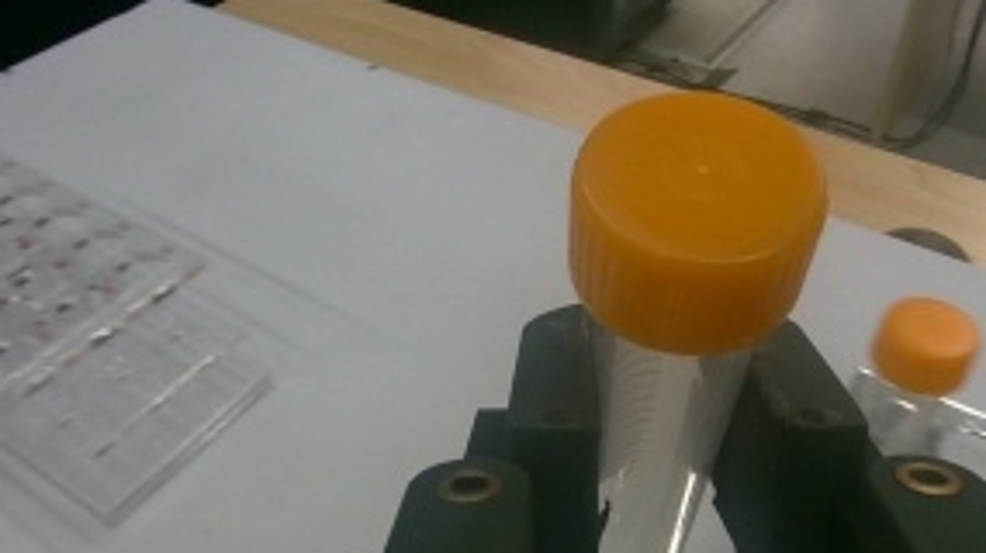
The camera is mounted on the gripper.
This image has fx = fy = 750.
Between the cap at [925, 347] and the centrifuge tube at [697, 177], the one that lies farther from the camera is the cap.
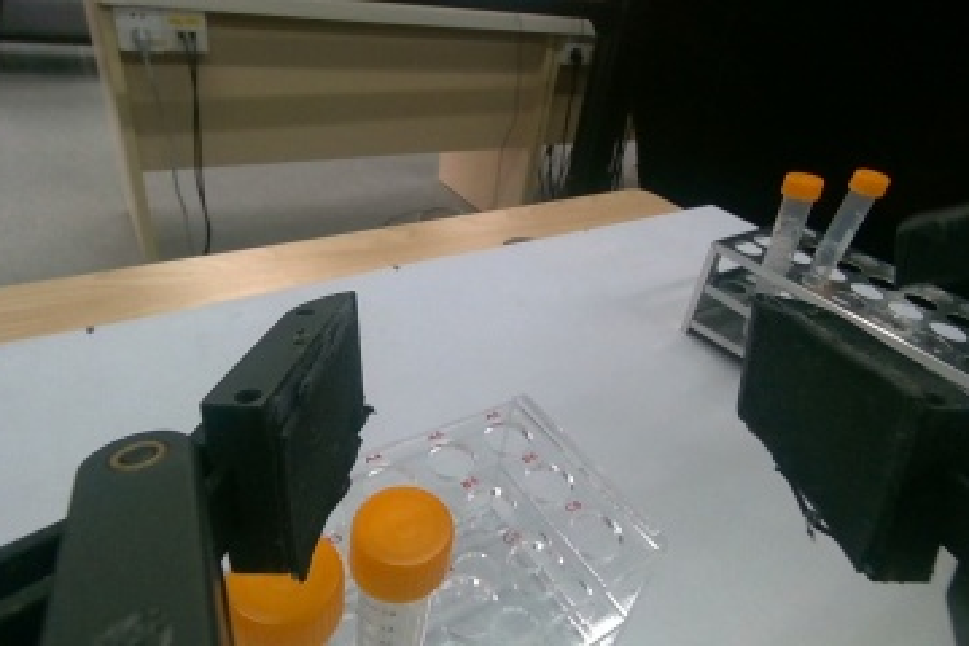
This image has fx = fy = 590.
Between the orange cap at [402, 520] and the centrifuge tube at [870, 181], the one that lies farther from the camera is the centrifuge tube.
